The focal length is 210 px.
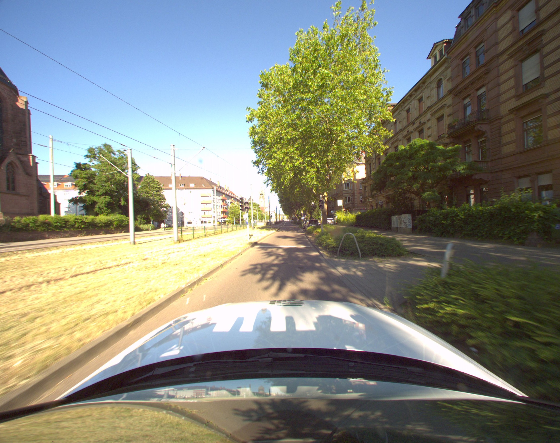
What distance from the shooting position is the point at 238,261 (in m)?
7.70

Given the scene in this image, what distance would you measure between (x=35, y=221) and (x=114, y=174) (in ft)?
47.6

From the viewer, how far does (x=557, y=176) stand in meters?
12.2

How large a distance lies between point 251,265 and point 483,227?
11.5m

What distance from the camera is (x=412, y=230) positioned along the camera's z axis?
1636cm

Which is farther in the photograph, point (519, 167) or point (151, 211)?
point (151, 211)

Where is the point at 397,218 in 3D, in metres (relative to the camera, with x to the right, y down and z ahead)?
(9.78, -0.18, 18.10)

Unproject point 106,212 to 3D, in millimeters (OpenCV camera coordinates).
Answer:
(-35515, -1429, 41978)

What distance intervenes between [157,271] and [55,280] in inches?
103

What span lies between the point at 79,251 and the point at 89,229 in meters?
25.9

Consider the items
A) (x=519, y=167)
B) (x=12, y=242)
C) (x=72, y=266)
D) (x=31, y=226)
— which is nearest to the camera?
(x=72, y=266)

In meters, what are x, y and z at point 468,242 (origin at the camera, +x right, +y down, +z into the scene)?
(8.71, 1.05, 9.88)

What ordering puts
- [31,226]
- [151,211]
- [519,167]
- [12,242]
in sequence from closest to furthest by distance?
[519,167]
[12,242]
[31,226]
[151,211]

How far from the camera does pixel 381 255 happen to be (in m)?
8.30

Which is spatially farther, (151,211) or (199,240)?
(151,211)

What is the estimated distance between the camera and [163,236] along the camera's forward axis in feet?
76.5

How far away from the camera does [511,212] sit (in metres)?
8.80

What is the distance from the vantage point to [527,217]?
8350mm

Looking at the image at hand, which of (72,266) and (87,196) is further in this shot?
(87,196)

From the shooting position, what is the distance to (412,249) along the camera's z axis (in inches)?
359

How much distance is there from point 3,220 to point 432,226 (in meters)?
41.4

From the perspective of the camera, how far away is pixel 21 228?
2348 cm

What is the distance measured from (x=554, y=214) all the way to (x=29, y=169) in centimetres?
5167
